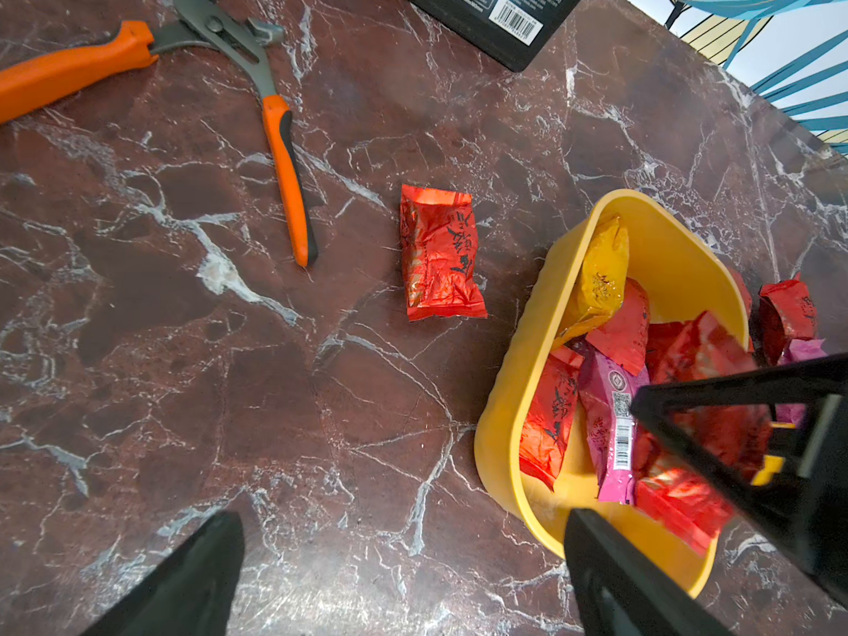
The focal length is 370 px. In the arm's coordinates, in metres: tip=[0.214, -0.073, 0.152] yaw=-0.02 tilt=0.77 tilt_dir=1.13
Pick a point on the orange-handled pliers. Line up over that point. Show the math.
Orange-handled pliers: at (14, 92)
Going straight down, the gripper lands at: (317, 457)
Offset right in the picture ≈ -0.170 m
Offset up in the picture ≈ 0.183 m
Picture right, in the arm's axes = (cos(yaw), sin(yaw)) = (cos(-0.02), sin(-0.02)) = (1.000, -0.020)
Picture up, in the arm's axes = (-sin(yaw), cos(yaw)) = (0.020, 1.000)
Move = offset right × picture right + offset up × picture up = -0.170 × (1.000, -0.020) + 0.183 × (0.020, 1.000) = (-0.166, 0.186) m
Target = tip + move = (0.214, -0.073) + (-0.166, 0.186) = (0.048, 0.113) m
Length of the move = √((-0.166)² + 0.186²) = 0.249 m
Already lined up (within 0.02 m)? 0.249 ≥ 0.02, so no
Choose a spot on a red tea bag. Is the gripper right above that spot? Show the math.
Red tea bag: at (438, 225)
Going straight down, the gripper lands at: (317, 457)
Offset right in the picture ≈ 0.071 m
Offset up in the picture ≈ 0.142 m
Picture right, in the arm's axes = (cos(yaw), sin(yaw)) = (cos(-0.02), sin(-0.02)) = (1.000, -0.020)
Picture up, in the arm's axes = (-sin(yaw), cos(yaw)) = (0.020, 1.000)
Move = offset right × picture right + offset up × picture up = 0.071 × (1.000, -0.020) + 0.142 × (0.020, 1.000) = (0.074, 0.141) m
Target = tip + move = (0.214, -0.073) + (0.074, 0.141) = (0.288, 0.068) m
Length of the move = √(0.074² + 0.141²) = 0.159 m
Lined up (within 0.02 m)? 0.159 ≥ 0.02, so no
